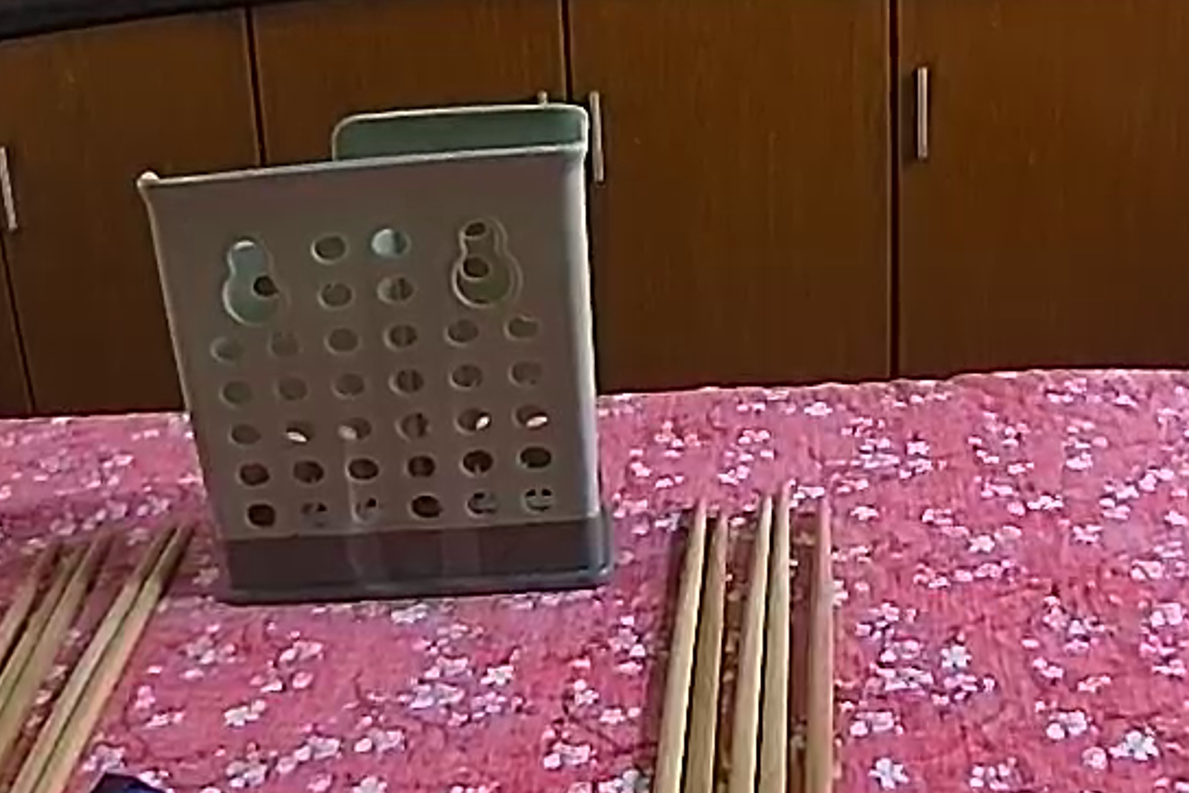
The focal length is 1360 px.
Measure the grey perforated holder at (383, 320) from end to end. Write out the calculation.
Actual size ≈ 15.1 cm
Edge pixels: (361, 117), (389, 593)
Size in pixels = √((389 − 361)² + (593 − 117)²) = 477 px
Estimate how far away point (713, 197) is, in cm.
155.3
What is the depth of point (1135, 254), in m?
1.608
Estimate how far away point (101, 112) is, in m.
1.462
